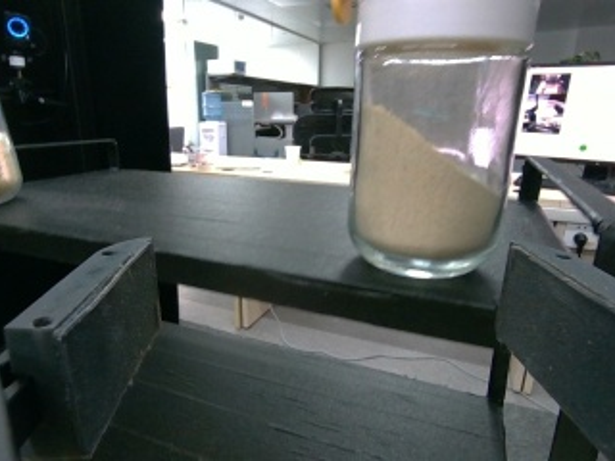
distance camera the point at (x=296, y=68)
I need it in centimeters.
Approximately 577.7 cm
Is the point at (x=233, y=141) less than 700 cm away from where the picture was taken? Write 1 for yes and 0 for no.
1
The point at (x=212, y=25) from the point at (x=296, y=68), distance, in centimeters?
Approximately 137.2 cm
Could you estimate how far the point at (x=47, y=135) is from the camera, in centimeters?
Approximately 128.6 cm
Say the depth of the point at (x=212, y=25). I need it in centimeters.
Approximately 480.8 cm
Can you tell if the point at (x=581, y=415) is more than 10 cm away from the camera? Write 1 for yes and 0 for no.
0
